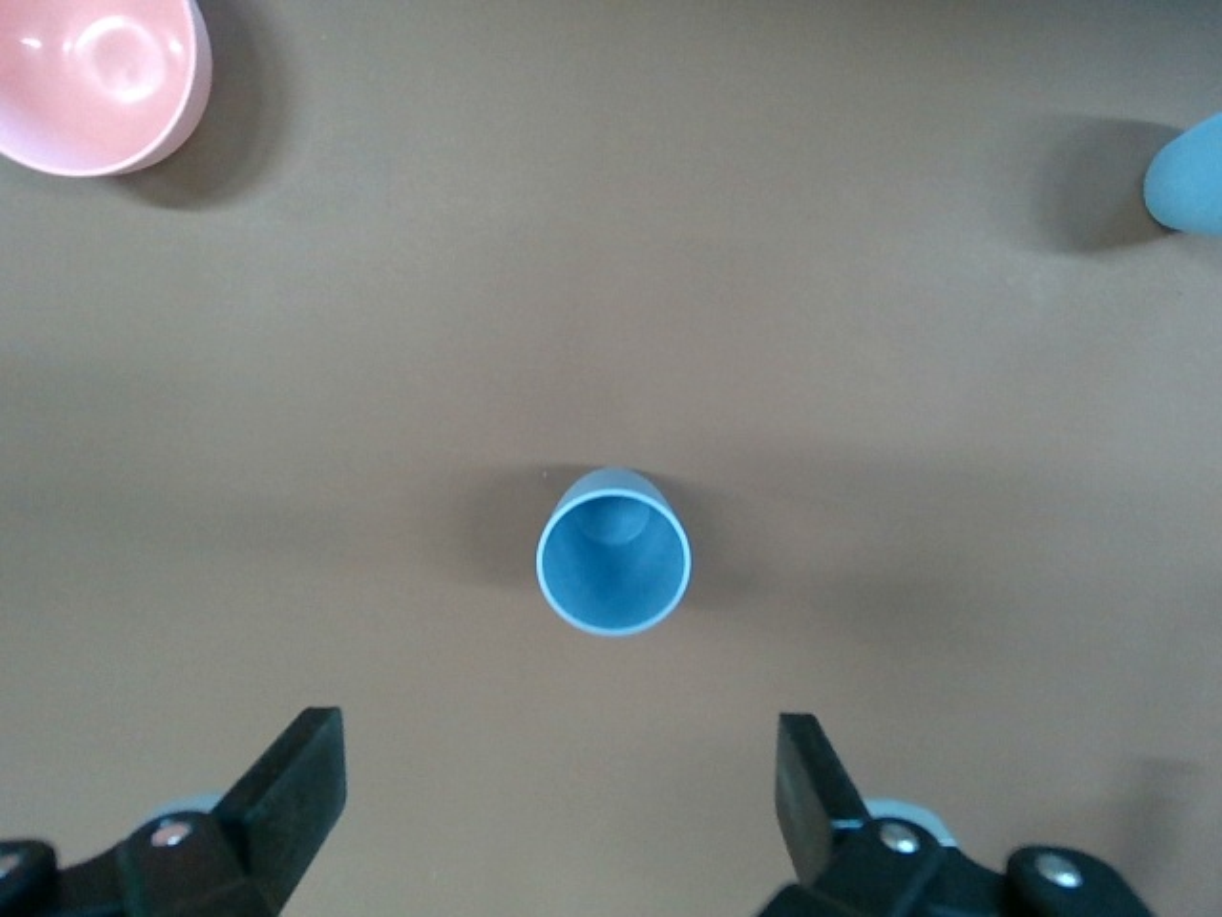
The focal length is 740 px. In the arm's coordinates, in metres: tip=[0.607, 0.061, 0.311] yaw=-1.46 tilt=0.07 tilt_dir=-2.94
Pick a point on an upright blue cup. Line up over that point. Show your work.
Upright blue cup: pixel (615, 553)
Where the gripper would land: (588, 495)
Error right in the picture ~ 0.015 m
Error up in the picture ~ -0.056 m
Picture right, in the arm's axes = (cos(yaw), sin(yaw)) = (cos(-1.46), sin(-1.46)) = (0.111, -0.994)
Picture up, in the arm's axes = (-sin(yaw), cos(yaw)) = (0.994, 0.111)
Move = error right * picture right + error up * picture up = 0.015 * (0.111, -0.994) + (-0.056) * (0.994, 0.111) = (-0.054, -0.021) m
Goal = tip + move = (0.607, 0.061) + (-0.054, -0.021) = (0.553, 0.040) m
Length of the move = sqrt((-0.054)**2 + (-0.021)**2) = 0.058 m
Already lined up (within 0.02 m)? 0.058 >= 0.02, so no
